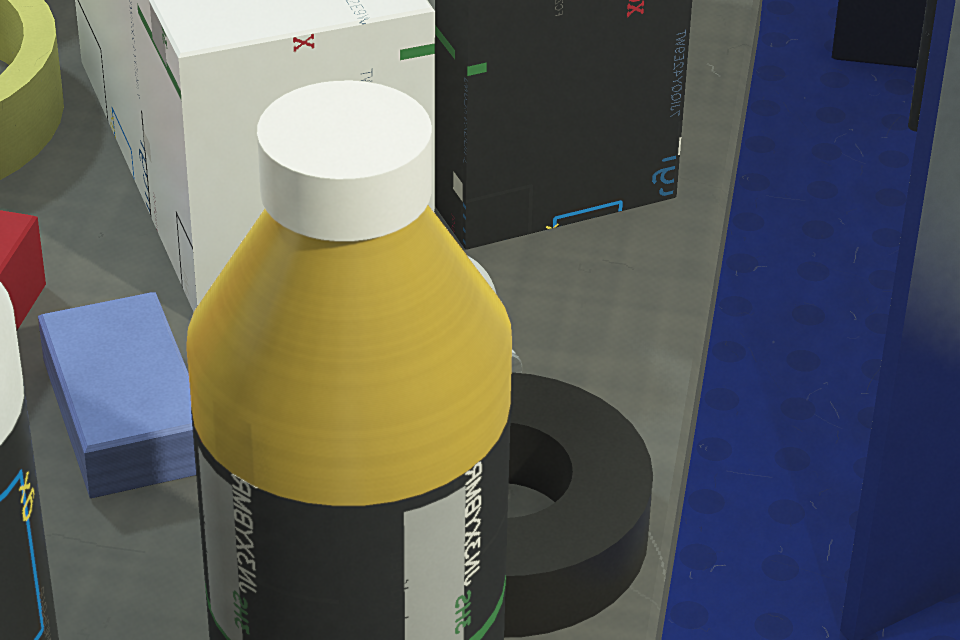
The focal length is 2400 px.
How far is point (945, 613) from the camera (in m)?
1.67
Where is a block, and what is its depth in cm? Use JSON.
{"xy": [121, 392], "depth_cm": 56.4}
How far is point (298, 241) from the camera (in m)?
0.41
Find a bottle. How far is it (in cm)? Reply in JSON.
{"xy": [351, 393], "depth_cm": 41.8}
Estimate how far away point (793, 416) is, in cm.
183.2
